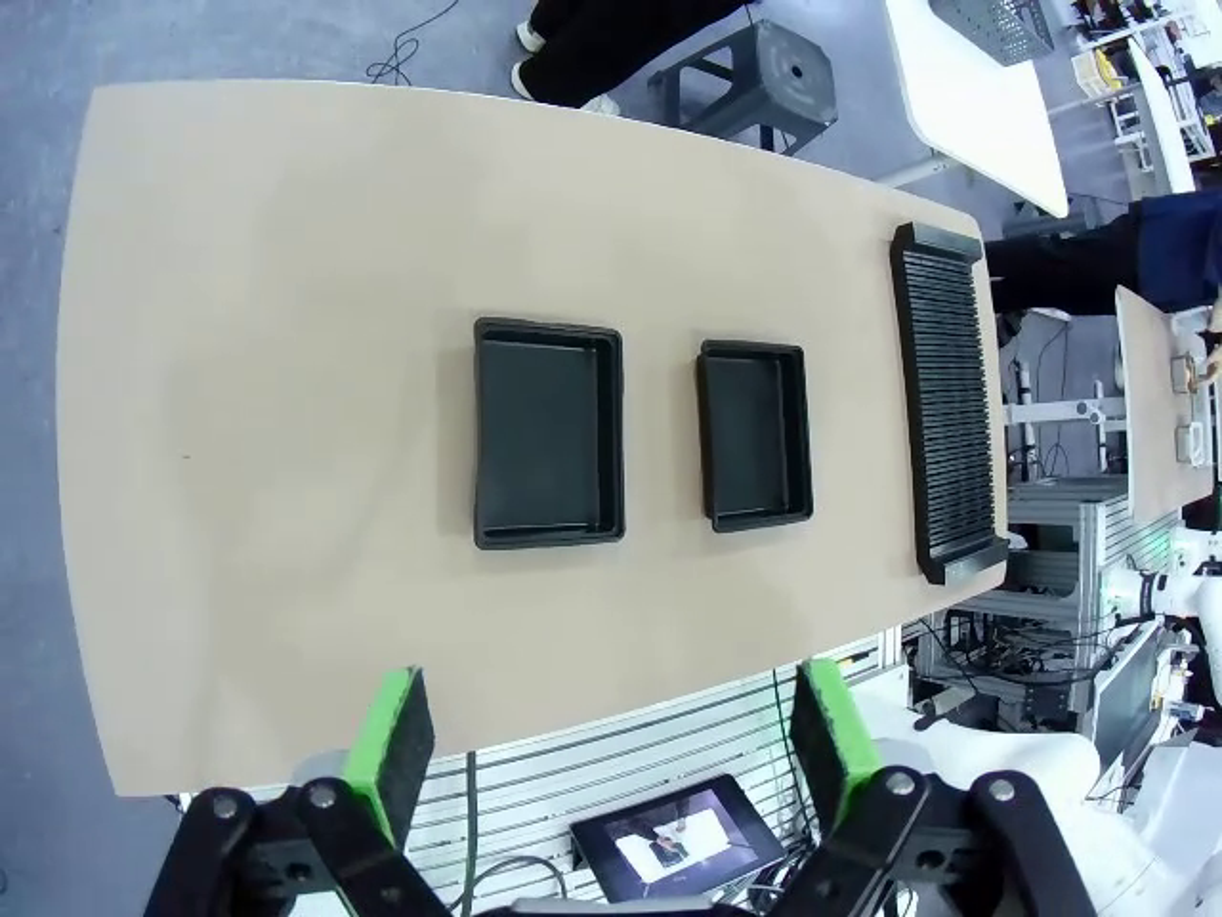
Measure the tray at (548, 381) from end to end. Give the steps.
Actual size ≈ 18.8 cm
Opposite edges: (548, 325), (548, 545)
Size in pixels = 545 − 325 = 220 px
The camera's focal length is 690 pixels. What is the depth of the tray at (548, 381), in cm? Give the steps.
Depth = focal length × actual size ÷ size in pixels = 690 × 18.8 ÷ 220 = 59.0 cm
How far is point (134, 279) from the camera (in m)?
0.434
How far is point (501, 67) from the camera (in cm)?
148.2
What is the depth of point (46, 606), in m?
1.008
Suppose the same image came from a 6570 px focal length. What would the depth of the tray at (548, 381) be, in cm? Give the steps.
Depth = focal length × actual size ÷ size in pixels = 6570 × 18.8 ÷ 220 = 561.4 cm
